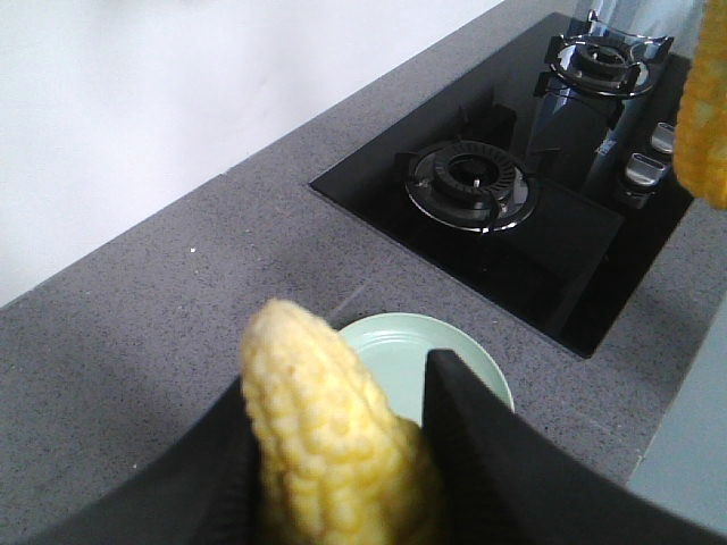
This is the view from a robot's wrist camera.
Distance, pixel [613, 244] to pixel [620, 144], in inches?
8.7 inches
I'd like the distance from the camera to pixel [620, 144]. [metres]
0.850 metres
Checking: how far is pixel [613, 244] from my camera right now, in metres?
0.709 metres
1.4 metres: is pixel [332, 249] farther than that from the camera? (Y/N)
N
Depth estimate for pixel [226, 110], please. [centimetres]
72.5 centimetres
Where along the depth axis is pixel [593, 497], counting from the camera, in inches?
2.7 inches
